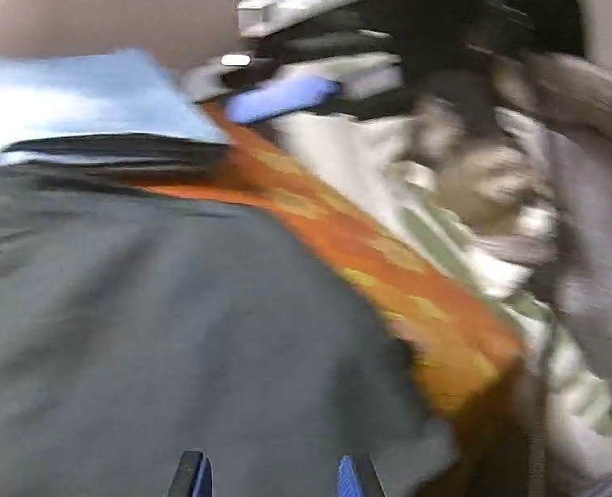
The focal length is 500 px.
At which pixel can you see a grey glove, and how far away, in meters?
(611, 250), 0.173 meters

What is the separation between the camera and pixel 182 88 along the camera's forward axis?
529mm

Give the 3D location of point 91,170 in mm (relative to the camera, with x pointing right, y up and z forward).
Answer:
(-172, 69, 380)

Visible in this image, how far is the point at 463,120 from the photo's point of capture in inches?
7.61

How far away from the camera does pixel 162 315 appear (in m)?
0.226

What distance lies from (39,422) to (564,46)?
0.249 metres

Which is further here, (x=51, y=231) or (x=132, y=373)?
(x=51, y=231)

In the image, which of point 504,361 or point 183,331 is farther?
point 504,361

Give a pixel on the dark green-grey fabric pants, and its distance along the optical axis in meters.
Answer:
(121, 331), 0.211 meters

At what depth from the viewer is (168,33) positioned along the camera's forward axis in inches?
27.76

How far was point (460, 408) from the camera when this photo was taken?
1.138ft

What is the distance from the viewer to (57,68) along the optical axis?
1.622ft

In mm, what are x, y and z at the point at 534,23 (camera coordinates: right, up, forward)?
(85, 88, 161)

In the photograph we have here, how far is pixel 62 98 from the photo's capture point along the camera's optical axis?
445 mm

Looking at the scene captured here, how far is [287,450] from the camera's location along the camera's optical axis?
0.186 meters

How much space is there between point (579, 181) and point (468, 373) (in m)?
0.252

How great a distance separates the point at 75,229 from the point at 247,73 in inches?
5.01

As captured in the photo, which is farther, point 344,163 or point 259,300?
point 344,163

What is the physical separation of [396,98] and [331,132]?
0.441 metres
